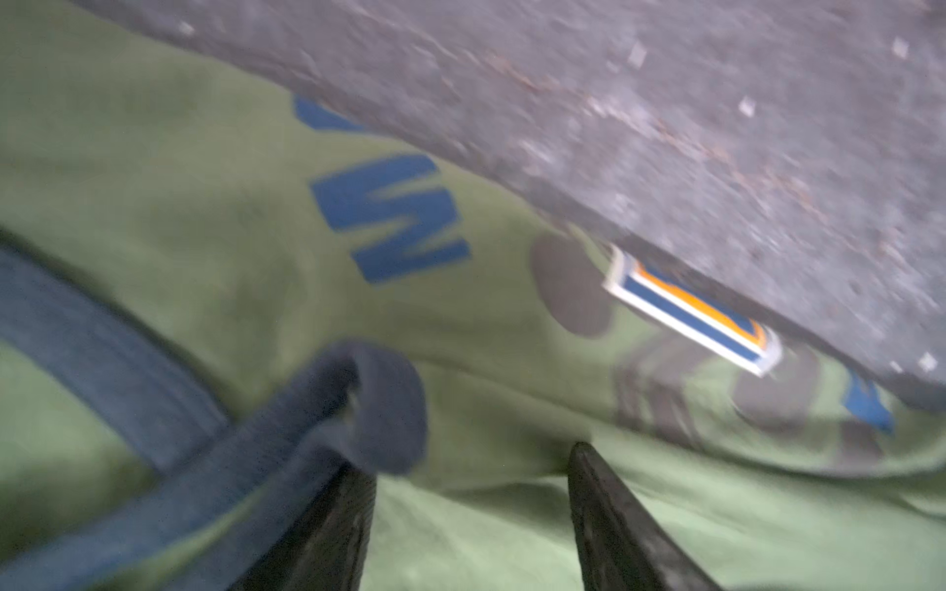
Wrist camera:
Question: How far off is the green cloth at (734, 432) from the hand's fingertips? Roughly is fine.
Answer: The gap between the jaw tips and the green cloth at (734, 432) is about 9 cm.

